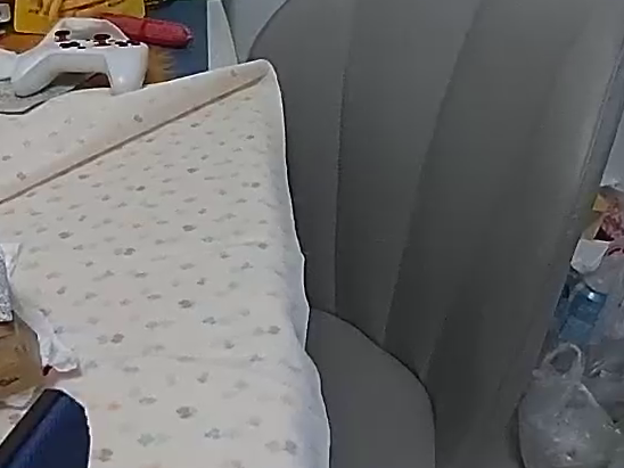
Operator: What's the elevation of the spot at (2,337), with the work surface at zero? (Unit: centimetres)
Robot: About 4.4cm
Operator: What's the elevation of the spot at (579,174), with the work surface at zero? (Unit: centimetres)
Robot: About 2.6cm
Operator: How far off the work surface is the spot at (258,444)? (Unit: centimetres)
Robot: About 0.0cm
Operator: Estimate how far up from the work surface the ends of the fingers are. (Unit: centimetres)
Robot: About 17.0cm
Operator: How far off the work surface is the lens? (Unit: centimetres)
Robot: About 26.4cm
